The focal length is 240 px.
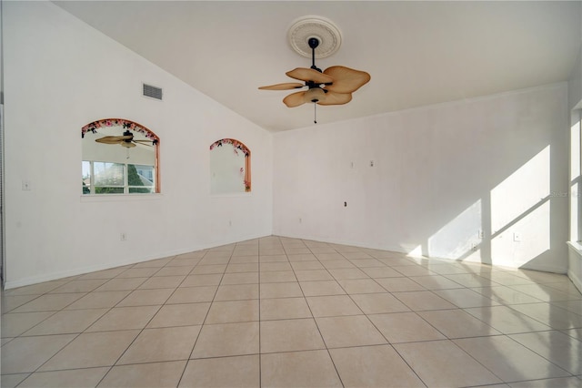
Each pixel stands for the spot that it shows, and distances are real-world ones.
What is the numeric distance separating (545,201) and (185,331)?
188 inches

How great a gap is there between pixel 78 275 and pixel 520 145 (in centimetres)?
651

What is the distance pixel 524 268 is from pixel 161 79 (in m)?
6.43

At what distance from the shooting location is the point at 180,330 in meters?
1.99

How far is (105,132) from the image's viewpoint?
3.63 metres

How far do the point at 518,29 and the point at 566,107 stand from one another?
168 centimetres

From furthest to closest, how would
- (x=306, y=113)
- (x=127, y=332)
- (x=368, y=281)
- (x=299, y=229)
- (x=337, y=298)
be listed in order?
(x=299, y=229), (x=306, y=113), (x=368, y=281), (x=337, y=298), (x=127, y=332)

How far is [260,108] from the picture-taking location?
4859mm

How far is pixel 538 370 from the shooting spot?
5.15ft

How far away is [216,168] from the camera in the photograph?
5227 millimetres

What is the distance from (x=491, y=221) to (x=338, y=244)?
2.60m

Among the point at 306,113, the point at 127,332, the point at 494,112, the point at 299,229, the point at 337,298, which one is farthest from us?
the point at 299,229

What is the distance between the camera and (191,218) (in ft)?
14.8

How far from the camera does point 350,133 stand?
4.96 meters

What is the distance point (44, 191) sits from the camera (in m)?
3.05

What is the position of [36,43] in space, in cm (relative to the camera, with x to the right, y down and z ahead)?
(-318, -188, 298)

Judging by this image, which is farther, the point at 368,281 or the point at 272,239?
the point at 272,239

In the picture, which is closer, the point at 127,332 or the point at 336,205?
the point at 127,332

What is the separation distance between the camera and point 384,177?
4.56m

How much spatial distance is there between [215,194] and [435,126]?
427cm

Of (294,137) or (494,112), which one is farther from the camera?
(294,137)

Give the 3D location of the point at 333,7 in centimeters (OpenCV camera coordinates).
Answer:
(42, -187, 239)

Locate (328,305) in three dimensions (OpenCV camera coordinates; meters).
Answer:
(0.38, 1.13, 2.42)
